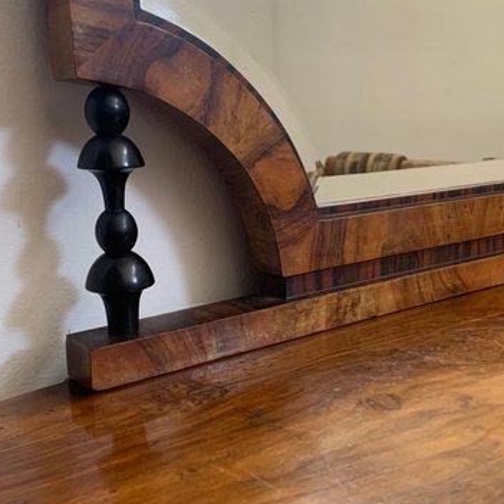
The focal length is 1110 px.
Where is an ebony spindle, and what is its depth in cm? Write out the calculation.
Pixel: (114, 221)
Endpoints: (105, 86), (125, 333)
Size in the image = √((125 - 105)² + (333 - 86)²) = 248 px
Real size ≈ 16.5 cm
Distance = focal length × real size / size in the image = 1110 × 16.5 / 248 = 73.9 cm
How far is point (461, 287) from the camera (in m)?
0.901
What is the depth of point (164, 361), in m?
0.752
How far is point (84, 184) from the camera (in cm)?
75.2
